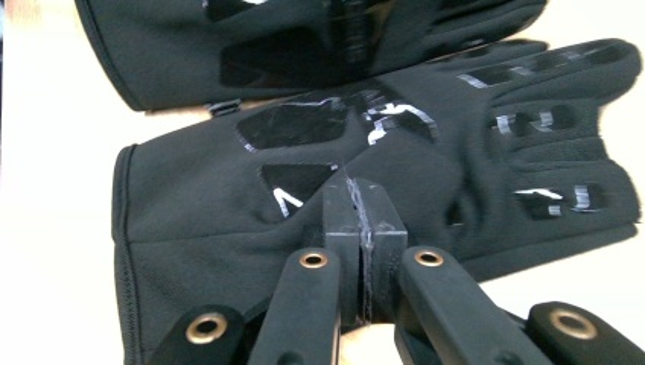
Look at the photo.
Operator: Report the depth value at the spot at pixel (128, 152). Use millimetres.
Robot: 120 millimetres.
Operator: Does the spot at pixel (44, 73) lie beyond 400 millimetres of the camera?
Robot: No.
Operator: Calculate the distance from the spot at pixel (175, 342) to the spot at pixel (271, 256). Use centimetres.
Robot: 4.2 centimetres.
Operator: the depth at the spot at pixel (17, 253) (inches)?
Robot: 5.5 inches.
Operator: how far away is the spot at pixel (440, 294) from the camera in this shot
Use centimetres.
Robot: 5.7 centimetres.
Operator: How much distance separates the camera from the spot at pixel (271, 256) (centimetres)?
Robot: 9.3 centimetres.
